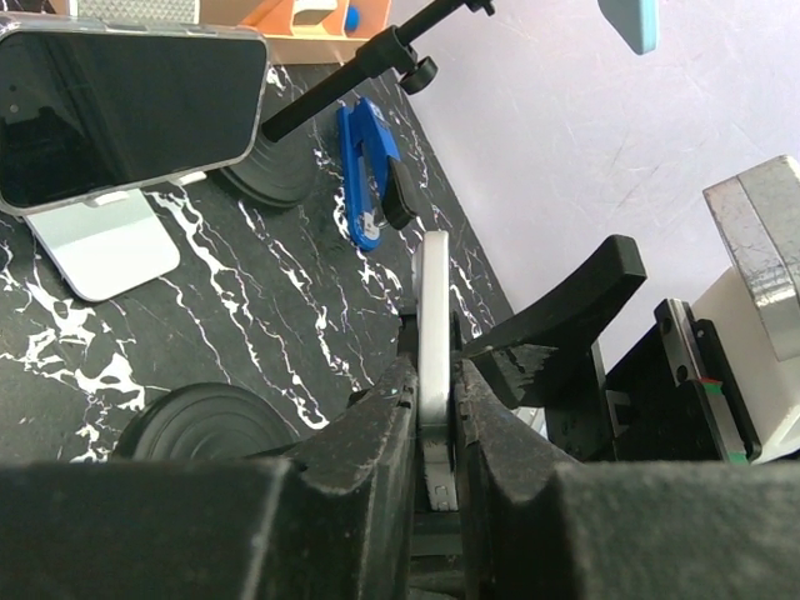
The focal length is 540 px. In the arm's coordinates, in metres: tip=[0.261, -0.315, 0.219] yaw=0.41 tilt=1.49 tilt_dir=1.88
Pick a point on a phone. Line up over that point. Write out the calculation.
Phone: pixel (115, 106)
Going straight down, the gripper lands at: (75, 481)
Error right in the image ≈ -0.070 m, after correcting for the viewing angle (in raw pixels, the point is right of the landing spot)
Error up in the image ≈ 0.130 m
Image right, in the arm's axes = (cos(yaw), sin(yaw)) = (cos(0.41), sin(0.41)) = (0.917, 0.399)
Image up, in the arm's axes = (-sin(yaw), cos(yaw)) = (-0.399, 0.917)
Move = error right × image right + error up × image up = -0.070 × (0.917, 0.399) + 0.130 × (-0.399, 0.917) = (-0.116, 0.091) m
Target = tip + move = (0.261, -0.315) + (-0.116, 0.091) = (0.145, -0.224) m
Length of the move = √((-0.116)² + 0.091²) = 0.147 m
Lined up already (within 0.02 m)? 0.147 ≥ 0.02, so no
